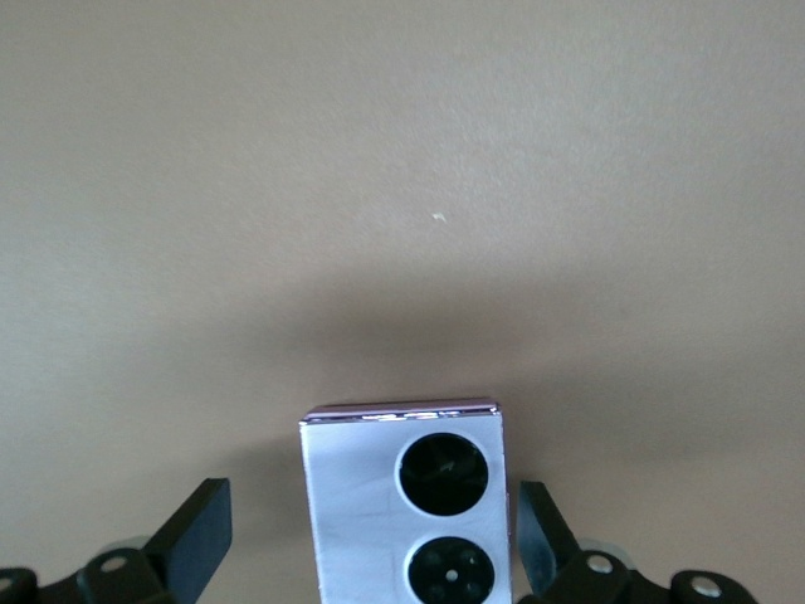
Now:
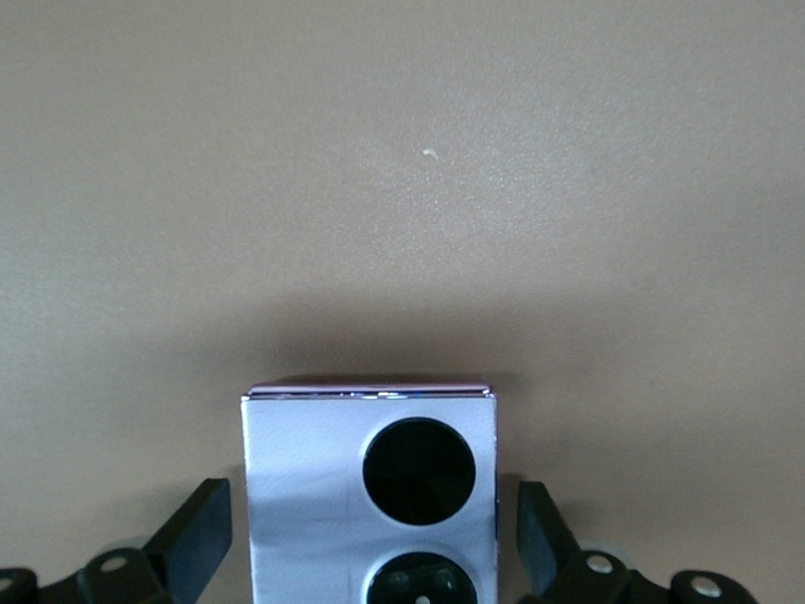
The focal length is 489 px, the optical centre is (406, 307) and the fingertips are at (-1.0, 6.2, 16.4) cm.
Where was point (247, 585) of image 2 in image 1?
[313, 566]
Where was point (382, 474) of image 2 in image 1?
[414, 477]
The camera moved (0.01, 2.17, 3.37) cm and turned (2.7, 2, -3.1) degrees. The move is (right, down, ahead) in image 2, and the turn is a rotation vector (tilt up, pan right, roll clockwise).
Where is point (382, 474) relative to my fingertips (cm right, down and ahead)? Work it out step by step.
Match in image 1: (414, 477)
Lens distortion: small
Corrected for the turn = (414, 477) rotated by (-2.7, -2, 3.1) degrees = (387, 503)
Disparity in y = 503 - 474 = 29 px
Pixels from centre = 503 - 307 = 196 px
Depth = (focal length × move down - pixels from centre × move ahead) / disparity = (489 × 2.17 - 196 × 3.37) / 29 = (1061.13 - 660.52) / 29 = 400.61 / 29 = 13.8 cm
Right of the camera = (x - centre x) × depth / focal length = (382 - 406) × 13.8 / 489 = -0.7 cm
Down from the camera = (y - centre y) × depth / focal length = (474 - 307) × 13.8 / 489 = 4.7 cm
Offset = (right, down, depth) - fingertips = (-0.7, 4.7, 13.8) - (-1.0, 6.2, 16.4) = (0.3, -1.5, -2.6) cm
Is that point where the fingertips would close? maybe
